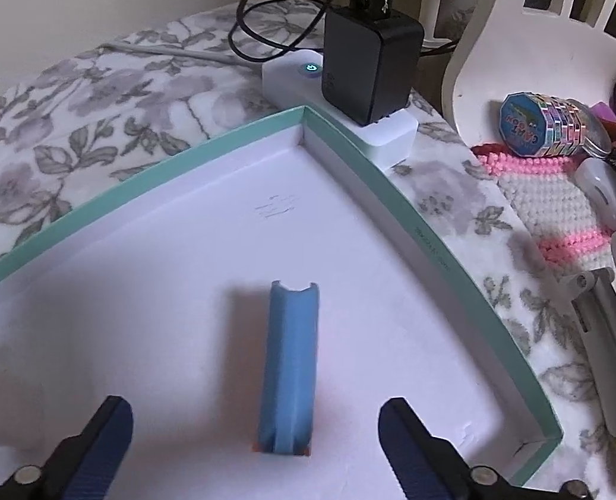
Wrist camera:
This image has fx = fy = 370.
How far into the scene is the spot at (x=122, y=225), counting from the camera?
7.6 in.
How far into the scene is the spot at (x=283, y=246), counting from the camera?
7.7 in.
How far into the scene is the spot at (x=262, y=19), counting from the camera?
13.6 in.
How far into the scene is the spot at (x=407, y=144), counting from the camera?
8.9 in.
